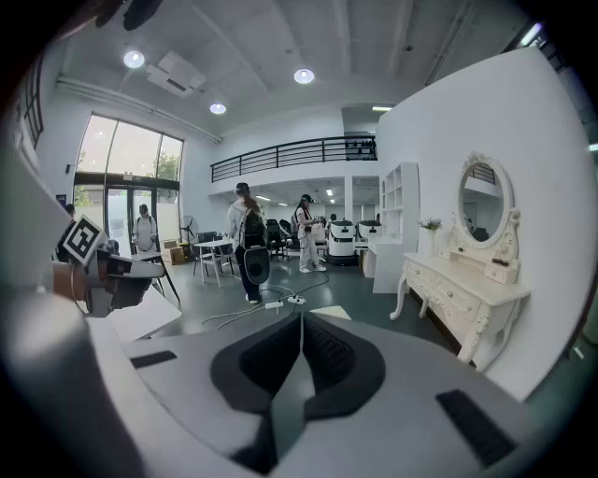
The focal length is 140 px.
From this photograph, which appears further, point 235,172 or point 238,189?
point 235,172

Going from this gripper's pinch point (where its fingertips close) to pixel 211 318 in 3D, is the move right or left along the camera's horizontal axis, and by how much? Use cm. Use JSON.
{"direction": "left", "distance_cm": 106.8}

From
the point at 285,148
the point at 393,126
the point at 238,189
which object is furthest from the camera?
the point at 285,148

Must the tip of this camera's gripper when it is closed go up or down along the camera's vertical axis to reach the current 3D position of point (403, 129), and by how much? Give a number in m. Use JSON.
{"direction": "up", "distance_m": 1.990}

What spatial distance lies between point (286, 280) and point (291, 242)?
174.3cm

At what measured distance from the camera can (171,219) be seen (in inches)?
154.06

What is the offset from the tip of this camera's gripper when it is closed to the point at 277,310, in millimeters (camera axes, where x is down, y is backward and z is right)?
(783, -1516, -290)

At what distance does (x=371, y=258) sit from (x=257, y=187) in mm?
4417

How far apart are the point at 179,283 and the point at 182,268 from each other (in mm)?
1223

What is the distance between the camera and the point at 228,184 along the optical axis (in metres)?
4.895

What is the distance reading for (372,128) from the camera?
3.966m

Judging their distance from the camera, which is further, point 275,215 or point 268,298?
point 275,215

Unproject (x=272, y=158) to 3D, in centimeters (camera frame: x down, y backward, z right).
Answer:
(-293.5, -434.1, -99.0)

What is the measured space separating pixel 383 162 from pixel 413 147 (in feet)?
5.676

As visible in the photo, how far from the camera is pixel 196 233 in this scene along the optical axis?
417.1 centimetres

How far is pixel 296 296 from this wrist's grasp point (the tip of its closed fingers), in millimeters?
1922

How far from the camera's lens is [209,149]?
4695 mm

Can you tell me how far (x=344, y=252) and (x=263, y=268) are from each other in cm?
223.4

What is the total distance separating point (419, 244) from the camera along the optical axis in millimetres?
1608

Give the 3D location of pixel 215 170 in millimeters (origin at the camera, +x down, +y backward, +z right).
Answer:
(-3072, -4967, -3610)

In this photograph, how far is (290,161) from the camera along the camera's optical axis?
4.261 metres

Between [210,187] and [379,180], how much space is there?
6353 mm

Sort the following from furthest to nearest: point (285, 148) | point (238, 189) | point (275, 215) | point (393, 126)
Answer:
point (275, 215) > point (285, 148) > point (393, 126) > point (238, 189)

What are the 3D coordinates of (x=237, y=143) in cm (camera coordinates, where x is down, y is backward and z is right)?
(-396.5, -457.7, -250.7)

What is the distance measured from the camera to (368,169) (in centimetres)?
360.8

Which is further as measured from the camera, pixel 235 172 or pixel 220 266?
pixel 235 172

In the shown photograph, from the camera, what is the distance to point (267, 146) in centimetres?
433.2
